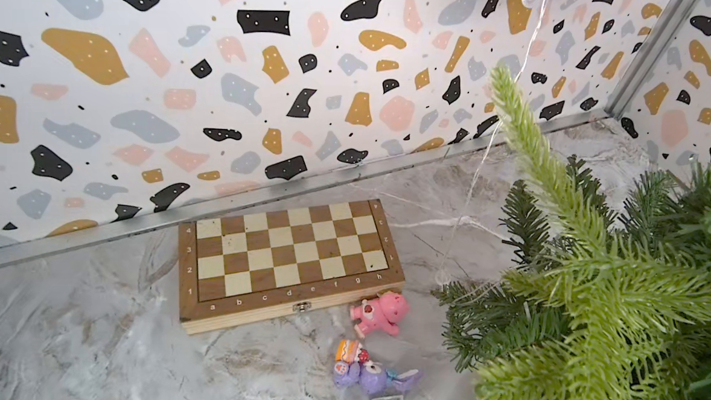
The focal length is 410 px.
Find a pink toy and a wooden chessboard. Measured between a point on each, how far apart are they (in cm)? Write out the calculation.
Pink toy: at (379, 312), depth ≈ 45.2 cm
Wooden chessboard: at (270, 264), depth ≈ 45.3 cm
Gap across the image ≈ 13.1 cm
Depth gap = 45.3 - 45.2 = 0.1 cm
Straight-line distance = sqrt(gap across the image^2 + depth gap^2) = sqrt(13.1^2 + 0.1^2) = 13.1 cm
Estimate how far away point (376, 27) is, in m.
0.470
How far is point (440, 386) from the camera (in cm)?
44.7
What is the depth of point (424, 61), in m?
0.541
